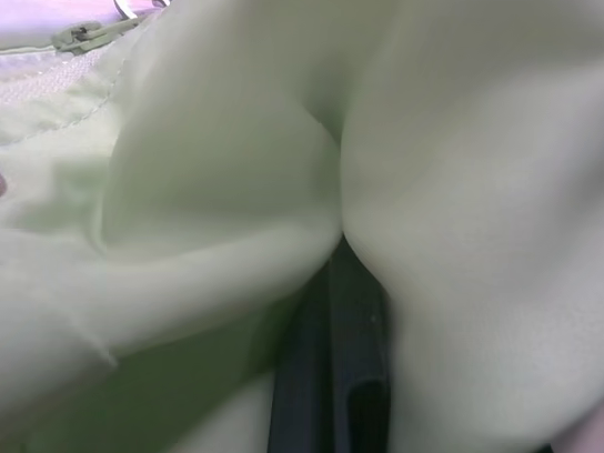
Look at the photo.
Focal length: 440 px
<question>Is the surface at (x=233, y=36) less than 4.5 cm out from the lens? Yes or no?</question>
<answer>No</answer>
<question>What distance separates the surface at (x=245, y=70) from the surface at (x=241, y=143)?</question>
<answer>1.1 cm</answer>
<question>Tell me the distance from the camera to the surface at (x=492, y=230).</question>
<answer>5.4 cm</answer>
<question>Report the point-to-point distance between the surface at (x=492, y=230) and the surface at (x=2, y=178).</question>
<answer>7.9 cm</answer>
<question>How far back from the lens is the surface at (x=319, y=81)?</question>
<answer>6.7 cm</answer>
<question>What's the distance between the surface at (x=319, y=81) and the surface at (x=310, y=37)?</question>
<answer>0.7 cm</answer>
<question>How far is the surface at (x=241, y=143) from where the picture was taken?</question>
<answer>6.6 cm</answer>
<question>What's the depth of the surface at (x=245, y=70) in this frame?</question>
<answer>6.6 cm</answer>
